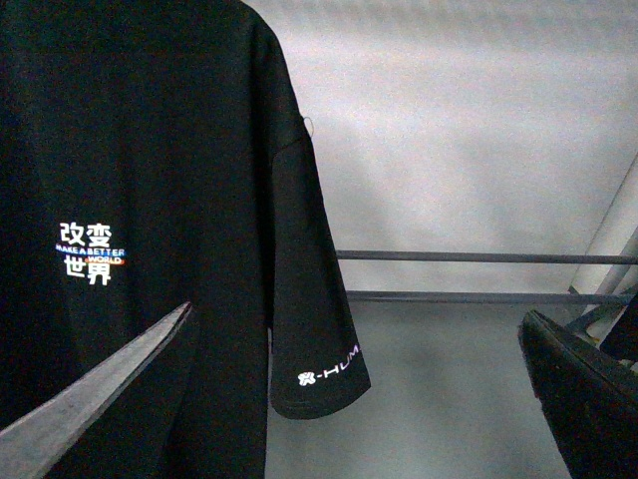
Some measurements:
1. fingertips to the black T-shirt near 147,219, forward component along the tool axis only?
around 19.9 cm
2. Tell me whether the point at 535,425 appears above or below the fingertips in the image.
below
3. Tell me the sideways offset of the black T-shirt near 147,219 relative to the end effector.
left by 14.4 cm
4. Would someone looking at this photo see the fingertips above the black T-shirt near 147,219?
no
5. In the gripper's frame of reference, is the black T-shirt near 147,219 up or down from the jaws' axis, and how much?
down by 7.0 cm
